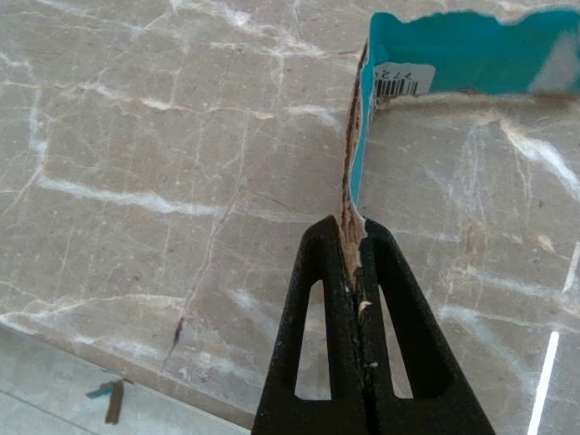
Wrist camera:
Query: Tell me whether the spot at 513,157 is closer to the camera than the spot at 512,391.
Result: no
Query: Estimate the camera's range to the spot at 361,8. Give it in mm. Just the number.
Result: 178
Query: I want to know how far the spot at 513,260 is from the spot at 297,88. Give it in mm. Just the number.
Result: 79
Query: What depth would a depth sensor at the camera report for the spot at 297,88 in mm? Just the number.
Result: 166
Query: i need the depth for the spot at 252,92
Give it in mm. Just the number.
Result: 166
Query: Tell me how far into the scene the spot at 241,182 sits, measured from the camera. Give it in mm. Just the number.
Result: 153
